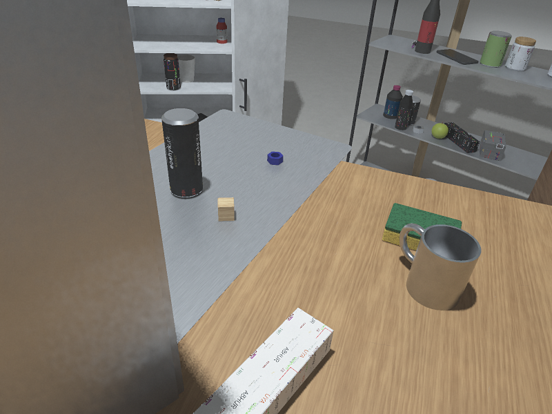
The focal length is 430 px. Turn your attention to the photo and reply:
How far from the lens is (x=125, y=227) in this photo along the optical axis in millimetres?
275

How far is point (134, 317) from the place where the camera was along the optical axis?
0.32 meters

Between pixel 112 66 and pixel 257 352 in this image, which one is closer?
pixel 112 66

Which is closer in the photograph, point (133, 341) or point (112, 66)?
point (112, 66)

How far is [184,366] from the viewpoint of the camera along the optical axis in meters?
0.45

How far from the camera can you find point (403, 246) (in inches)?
22.39

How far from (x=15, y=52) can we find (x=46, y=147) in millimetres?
48

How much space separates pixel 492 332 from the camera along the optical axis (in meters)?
0.50

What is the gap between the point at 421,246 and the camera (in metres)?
0.51

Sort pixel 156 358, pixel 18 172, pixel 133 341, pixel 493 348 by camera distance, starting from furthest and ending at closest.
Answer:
pixel 493 348
pixel 156 358
pixel 133 341
pixel 18 172

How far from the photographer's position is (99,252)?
10.68 inches

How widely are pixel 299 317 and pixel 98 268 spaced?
24.2cm

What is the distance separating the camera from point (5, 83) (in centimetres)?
19.3

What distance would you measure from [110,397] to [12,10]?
29.4 centimetres

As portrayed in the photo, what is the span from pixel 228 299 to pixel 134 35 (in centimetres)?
174.9

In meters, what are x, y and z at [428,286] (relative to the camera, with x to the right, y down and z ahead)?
(0.182, 0.095, 0.509)

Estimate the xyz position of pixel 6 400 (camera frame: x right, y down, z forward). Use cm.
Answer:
(-17.8, 12.8, 28.2)

